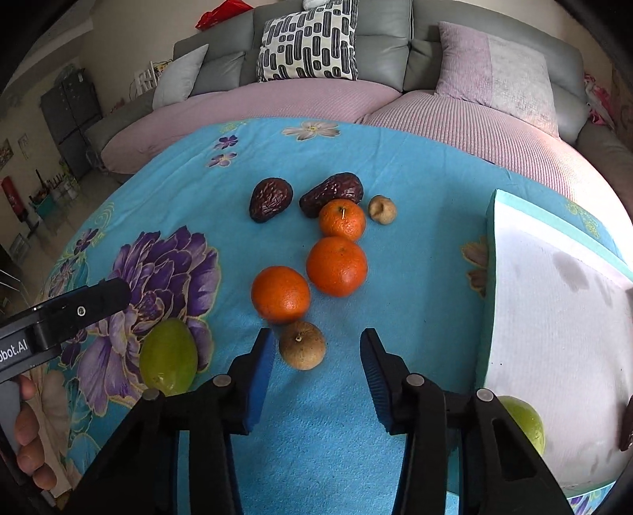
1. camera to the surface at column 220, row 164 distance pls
It's roughly 0.286 metres from the lens.
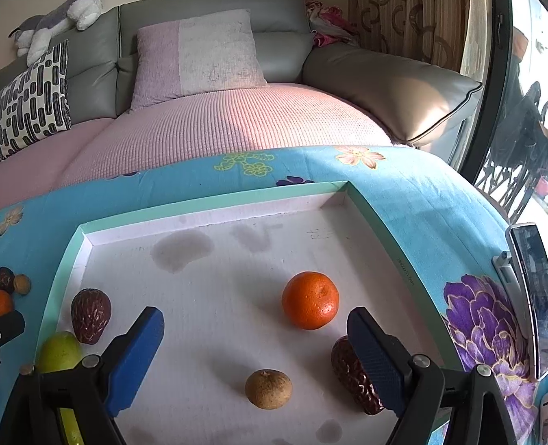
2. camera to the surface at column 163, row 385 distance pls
It's roughly 0.128 metres from the lens.
